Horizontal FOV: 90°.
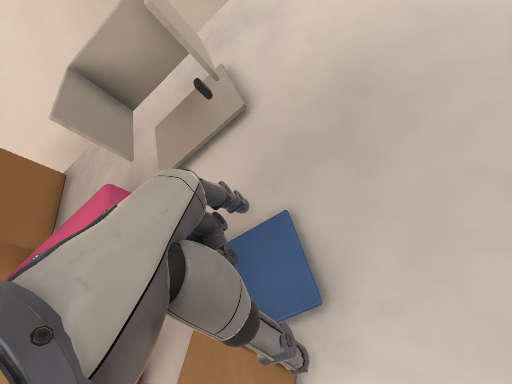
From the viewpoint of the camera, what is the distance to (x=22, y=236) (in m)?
0.465

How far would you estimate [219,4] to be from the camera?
0.705 metres

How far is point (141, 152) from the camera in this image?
0.438 m

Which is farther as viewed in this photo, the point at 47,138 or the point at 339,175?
the point at 47,138

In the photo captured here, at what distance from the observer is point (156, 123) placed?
0.451 m

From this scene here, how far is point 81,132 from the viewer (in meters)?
0.271

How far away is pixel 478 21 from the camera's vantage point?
0.195m

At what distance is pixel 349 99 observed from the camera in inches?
9.22

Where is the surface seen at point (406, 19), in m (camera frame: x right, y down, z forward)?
(0.137, -0.157, 0.234)

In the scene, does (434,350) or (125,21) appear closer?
(434,350)

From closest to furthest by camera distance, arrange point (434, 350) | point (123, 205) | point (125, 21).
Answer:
point (123, 205)
point (434, 350)
point (125, 21)

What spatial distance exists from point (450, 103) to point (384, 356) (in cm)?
17.3

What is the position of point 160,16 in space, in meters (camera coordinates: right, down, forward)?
(-0.081, -0.149, 0.219)

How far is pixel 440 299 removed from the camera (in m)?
0.143

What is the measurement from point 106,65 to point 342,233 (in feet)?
1.153

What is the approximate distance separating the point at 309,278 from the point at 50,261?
0.151 m

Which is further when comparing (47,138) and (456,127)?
(47,138)

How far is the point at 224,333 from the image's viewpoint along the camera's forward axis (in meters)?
0.107

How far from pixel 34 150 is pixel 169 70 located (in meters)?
0.768

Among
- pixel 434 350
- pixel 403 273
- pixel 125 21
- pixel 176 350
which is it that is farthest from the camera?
pixel 125 21

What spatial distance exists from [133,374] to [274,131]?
238 mm

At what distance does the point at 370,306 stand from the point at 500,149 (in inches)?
4.85

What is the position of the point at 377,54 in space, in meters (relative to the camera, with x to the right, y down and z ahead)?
(0.112, -0.126, 0.237)
